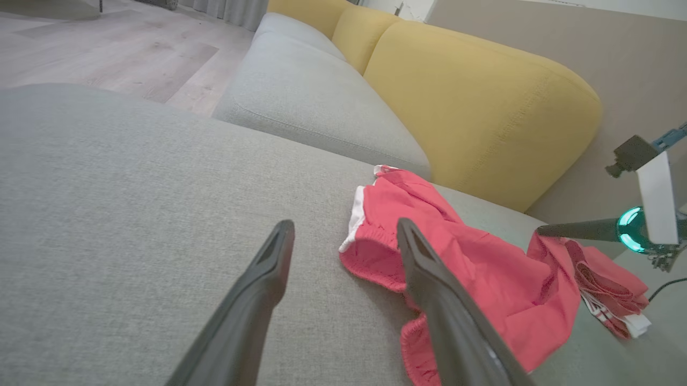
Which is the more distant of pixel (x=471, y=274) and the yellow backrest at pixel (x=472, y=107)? The yellow backrest at pixel (x=472, y=107).
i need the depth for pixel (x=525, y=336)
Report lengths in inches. Approx. 8.5 inches.
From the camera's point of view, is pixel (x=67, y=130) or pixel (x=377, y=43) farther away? Pixel (x=377, y=43).
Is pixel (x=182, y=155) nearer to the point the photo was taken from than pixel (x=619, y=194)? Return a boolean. True
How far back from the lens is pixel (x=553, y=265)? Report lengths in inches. Approx. 10.9 inches.
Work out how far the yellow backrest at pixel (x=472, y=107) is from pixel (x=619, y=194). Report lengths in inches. Approx. 16.5 inches.
